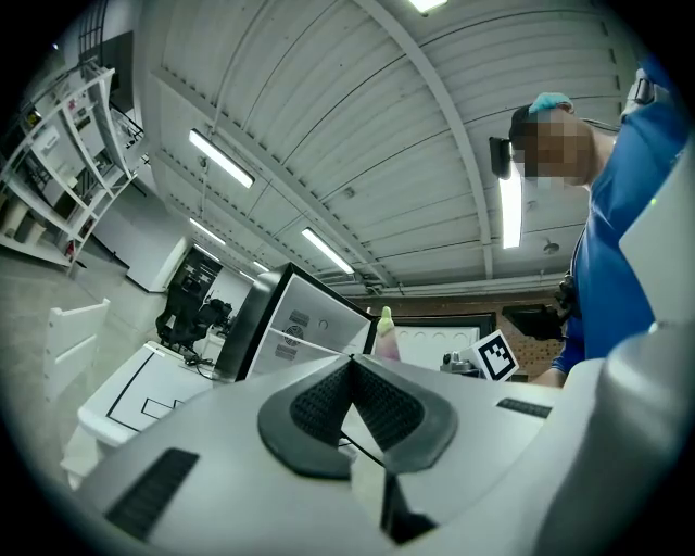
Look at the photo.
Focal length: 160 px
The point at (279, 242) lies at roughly 12.6 feet from the camera.
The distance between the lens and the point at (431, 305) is 9.7 feet.
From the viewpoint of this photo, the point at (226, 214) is 10.1 feet away.
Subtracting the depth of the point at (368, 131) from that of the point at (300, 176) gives 2.3 feet.
